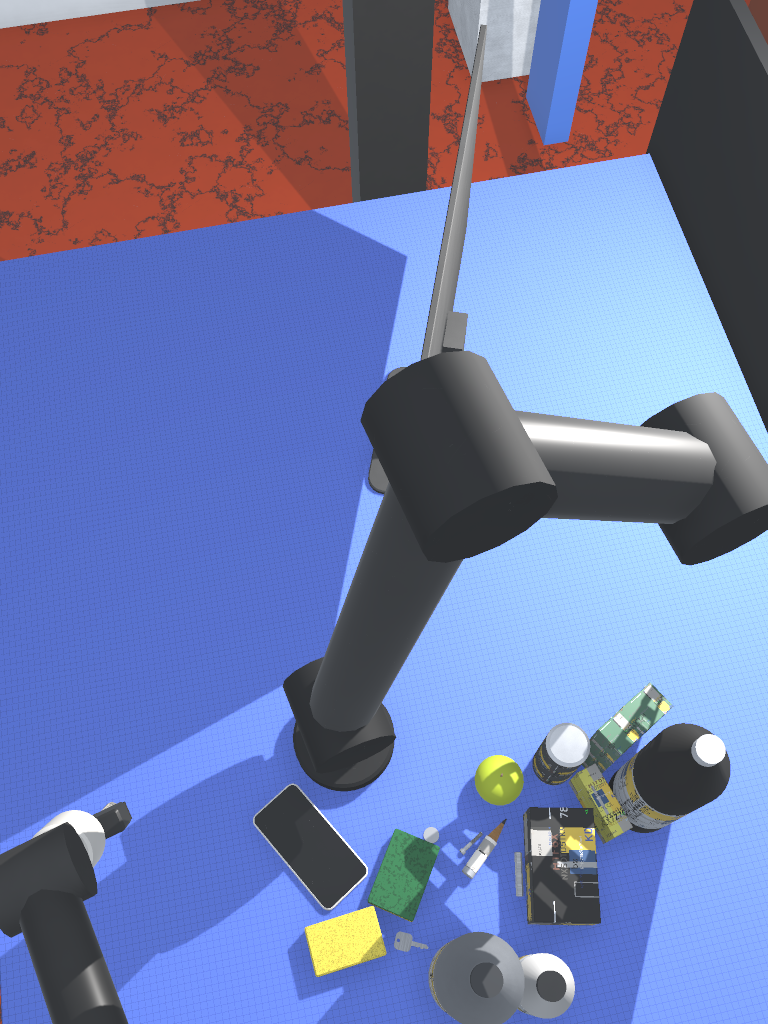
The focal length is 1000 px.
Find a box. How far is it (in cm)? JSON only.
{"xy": [600, 802], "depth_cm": 122.4}
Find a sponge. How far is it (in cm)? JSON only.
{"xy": [403, 875], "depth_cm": 123.4}
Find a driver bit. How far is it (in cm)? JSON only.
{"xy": [519, 874], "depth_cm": 124.8}
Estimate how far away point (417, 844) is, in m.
1.249
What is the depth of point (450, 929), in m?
1.230
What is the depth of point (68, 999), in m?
0.835
